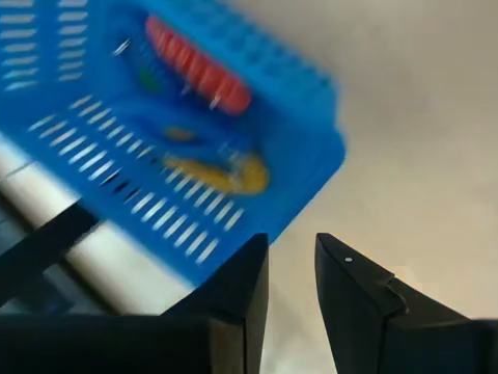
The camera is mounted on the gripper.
The vertical component of the blue basket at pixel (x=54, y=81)'s offset from the gripper axis, in the wrist image, is 49 millimetres up.
Ignoring sideways offset, the blue basket is ahead of the fingertips along the gripper's axis by 91 millimetres.
Relative to the end effector, the blue basket falls on the left.
